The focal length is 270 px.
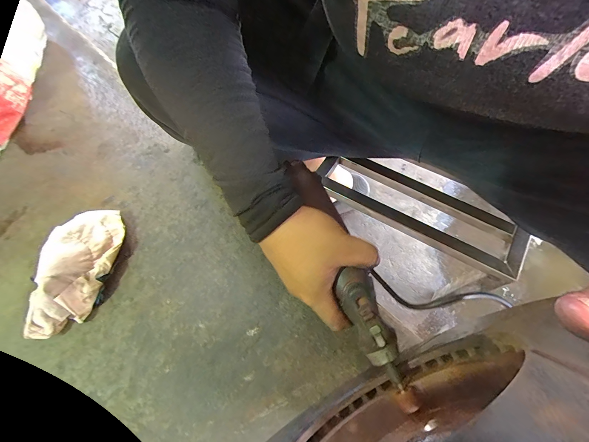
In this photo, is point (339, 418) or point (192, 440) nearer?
point (339, 418)

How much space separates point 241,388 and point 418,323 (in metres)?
0.37

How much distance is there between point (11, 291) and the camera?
1.207ft

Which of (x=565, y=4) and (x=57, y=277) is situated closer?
(x=565, y=4)

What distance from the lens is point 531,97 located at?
146mm

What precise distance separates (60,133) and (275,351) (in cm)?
54.7

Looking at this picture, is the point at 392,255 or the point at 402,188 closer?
the point at 402,188

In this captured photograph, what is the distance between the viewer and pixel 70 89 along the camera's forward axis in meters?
0.53

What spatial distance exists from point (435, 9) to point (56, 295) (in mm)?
438

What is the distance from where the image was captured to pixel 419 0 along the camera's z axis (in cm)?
13.1

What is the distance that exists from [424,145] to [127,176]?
428mm

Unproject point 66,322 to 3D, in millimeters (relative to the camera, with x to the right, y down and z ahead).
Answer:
(-275, 123, 331)

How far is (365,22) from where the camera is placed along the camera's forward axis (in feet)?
0.52

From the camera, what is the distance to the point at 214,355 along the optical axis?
0.31 meters

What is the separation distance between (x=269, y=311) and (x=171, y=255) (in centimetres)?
15.5

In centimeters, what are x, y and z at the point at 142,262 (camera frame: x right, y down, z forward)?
(-20.3, 5.5, 36.6)

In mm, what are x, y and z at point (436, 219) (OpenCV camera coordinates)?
(319, -2, 616)

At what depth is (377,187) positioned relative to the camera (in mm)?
655

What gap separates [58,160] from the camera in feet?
1.53

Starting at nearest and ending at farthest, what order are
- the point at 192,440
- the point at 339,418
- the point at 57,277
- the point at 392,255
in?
the point at 339,418 < the point at 192,440 < the point at 57,277 < the point at 392,255

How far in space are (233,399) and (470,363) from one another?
0.752 ft

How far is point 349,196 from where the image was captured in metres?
0.42

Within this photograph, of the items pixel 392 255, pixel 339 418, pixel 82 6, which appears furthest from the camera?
pixel 82 6
